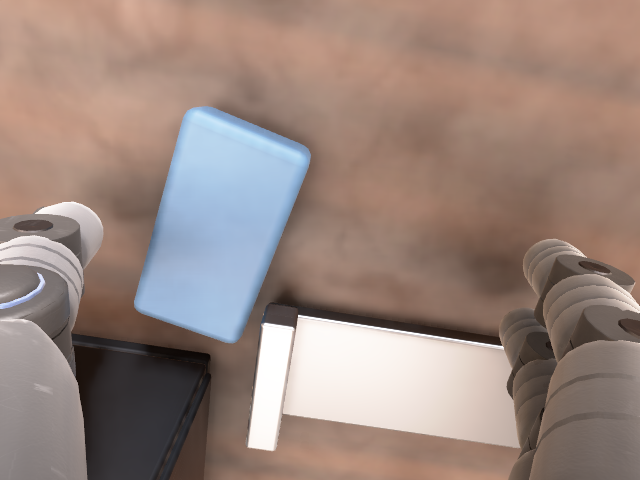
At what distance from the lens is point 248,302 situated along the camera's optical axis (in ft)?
0.532

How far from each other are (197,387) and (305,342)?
53 mm

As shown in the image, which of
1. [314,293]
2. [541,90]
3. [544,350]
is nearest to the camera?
[544,350]

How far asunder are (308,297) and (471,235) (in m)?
0.079

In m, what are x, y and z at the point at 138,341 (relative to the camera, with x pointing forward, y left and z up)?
(0.198, 0.092, -0.051)

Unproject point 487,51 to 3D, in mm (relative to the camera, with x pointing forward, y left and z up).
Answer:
(148, -63, 71)

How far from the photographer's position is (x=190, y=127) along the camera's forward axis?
0.137 metres

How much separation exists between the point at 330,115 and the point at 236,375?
0.138m

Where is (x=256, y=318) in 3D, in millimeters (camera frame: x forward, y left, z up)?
(192, 31, -38)

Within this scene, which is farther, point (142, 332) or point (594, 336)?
point (142, 332)

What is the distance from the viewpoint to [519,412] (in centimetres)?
11.5

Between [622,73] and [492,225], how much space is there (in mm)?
73

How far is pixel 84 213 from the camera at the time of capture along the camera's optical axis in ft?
0.466

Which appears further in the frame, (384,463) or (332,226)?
(384,463)

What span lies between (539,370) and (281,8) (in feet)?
0.498

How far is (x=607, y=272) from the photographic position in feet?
0.388

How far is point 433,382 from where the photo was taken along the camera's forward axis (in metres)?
0.191

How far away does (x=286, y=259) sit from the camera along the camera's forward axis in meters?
0.180

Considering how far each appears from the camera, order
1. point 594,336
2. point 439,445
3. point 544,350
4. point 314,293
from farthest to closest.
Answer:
point 439,445 > point 314,293 > point 544,350 > point 594,336

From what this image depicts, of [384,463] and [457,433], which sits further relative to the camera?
[384,463]

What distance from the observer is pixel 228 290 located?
16.0cm

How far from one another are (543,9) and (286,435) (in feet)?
0.753

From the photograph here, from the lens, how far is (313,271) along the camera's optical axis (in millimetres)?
182
